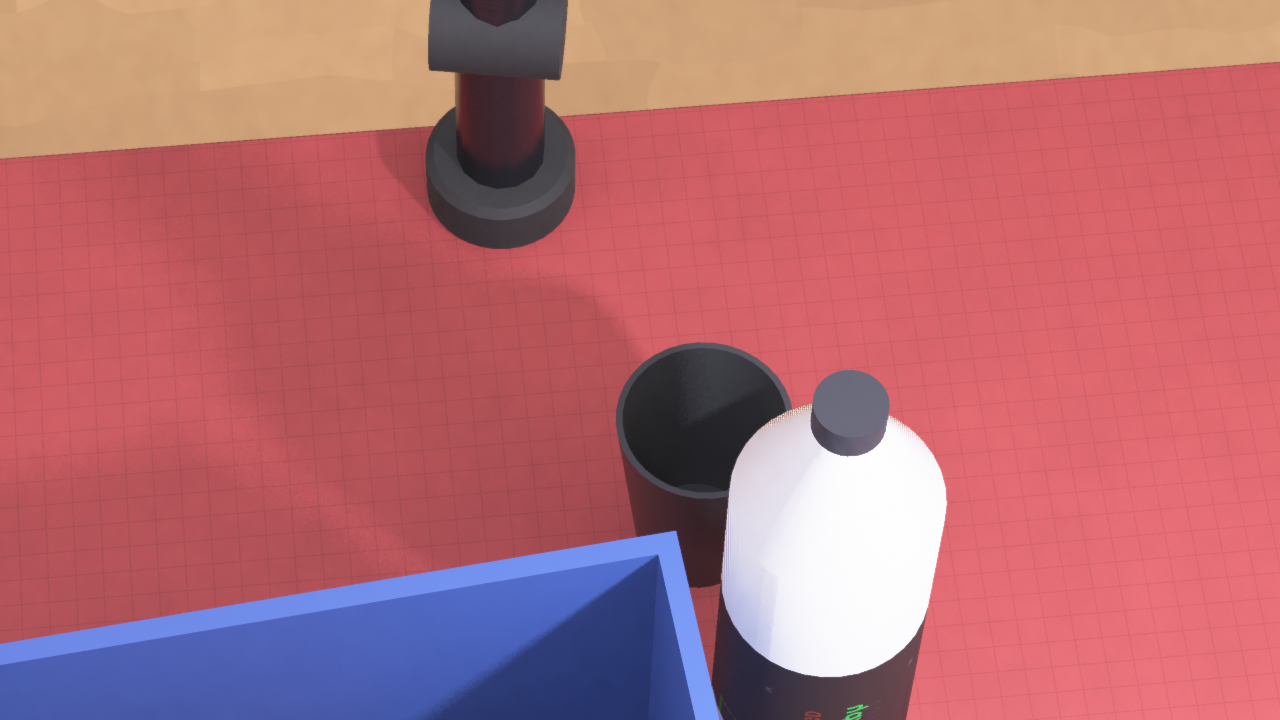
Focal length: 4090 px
Give me the range from the camera to the cup located at x=692, y=443. (in m) Answer: 1.89 metres
What's the distance to the bottle located at x=827, y=561 from the camera position (m)? Answer: 1.62 metres
In this picture, how far from the camera is point x=54, y=601 (m)? Answer: 1.88 metres
